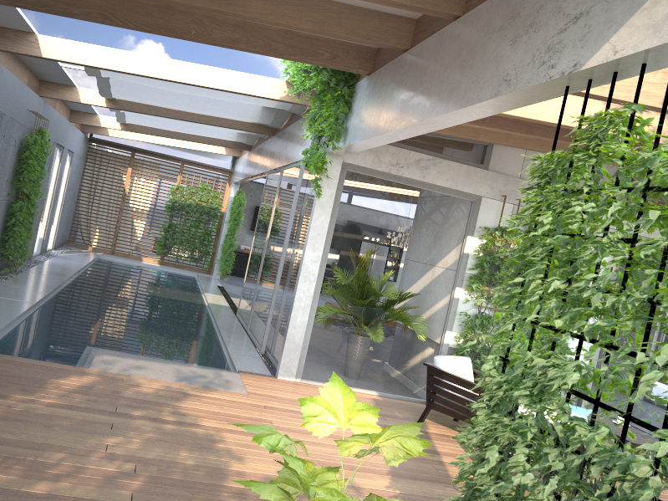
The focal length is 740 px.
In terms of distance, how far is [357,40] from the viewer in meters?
6.17

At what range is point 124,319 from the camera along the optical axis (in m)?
11.0

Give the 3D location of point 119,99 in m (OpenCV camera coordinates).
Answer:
(-3.85, -2.71, 13.35)

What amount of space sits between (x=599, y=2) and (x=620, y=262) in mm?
1213

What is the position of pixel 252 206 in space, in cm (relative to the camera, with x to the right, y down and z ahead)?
(-261, -141, 2371)

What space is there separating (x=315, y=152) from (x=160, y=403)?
139 inches

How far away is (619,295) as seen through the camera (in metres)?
2.76

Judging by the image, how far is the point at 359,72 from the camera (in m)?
7.39

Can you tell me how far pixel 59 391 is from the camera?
20.3ft

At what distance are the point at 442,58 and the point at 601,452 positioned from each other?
327cm

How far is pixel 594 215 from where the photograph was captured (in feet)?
10.3

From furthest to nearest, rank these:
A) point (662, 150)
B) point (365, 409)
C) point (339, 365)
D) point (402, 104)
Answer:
point (339, 365) > point (402, 104) > point (662, 150) > point (365, 409)

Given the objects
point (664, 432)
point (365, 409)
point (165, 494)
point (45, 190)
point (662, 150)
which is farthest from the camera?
point (45, 190)

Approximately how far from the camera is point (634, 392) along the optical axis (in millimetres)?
2652

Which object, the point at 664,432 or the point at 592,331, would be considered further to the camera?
the point at 592,331

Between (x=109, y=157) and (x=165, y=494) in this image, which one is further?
(x=109, y=157)

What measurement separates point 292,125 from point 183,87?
6.67ft

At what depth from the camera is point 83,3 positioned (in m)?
6.73

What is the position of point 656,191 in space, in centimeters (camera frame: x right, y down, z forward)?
(122, -22, 280)

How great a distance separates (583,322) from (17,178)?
428 inches

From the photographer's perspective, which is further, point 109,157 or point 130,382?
point 109,157

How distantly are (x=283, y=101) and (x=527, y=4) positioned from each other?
20.1ft

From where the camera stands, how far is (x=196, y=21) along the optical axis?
696 centimetres
